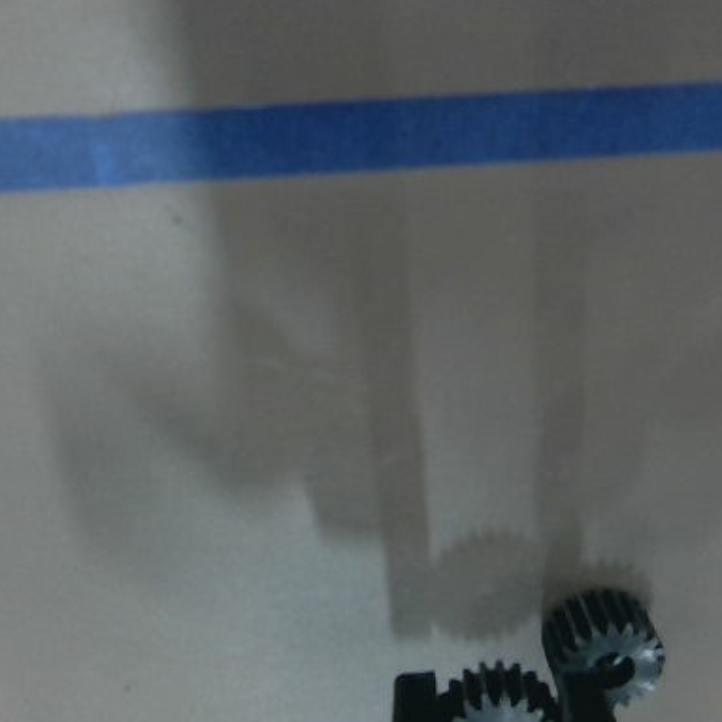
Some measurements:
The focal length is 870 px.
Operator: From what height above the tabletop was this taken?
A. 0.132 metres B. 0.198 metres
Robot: A.
